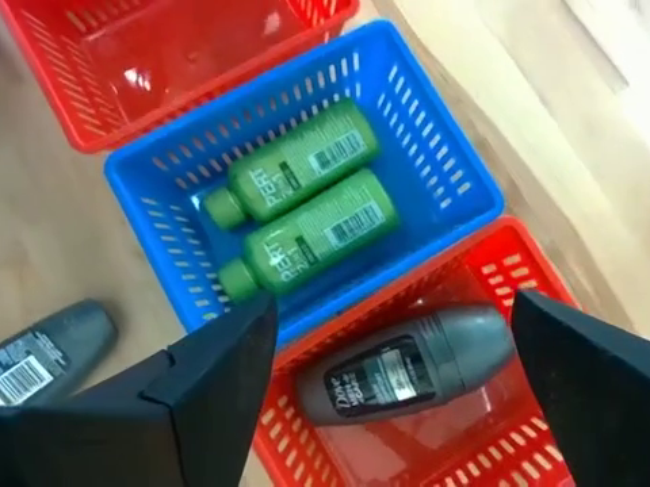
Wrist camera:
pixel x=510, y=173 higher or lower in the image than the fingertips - Higher
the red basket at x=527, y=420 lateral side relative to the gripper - Right
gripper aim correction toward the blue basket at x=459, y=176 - 3.7 centimeters to the right, 0.9 centimeters up
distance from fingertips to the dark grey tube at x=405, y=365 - 10.6 centimeters
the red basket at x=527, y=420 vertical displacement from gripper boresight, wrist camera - 11.8 centimeters down
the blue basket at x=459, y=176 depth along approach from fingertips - 12.3 centimeters
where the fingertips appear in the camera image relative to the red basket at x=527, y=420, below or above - Above
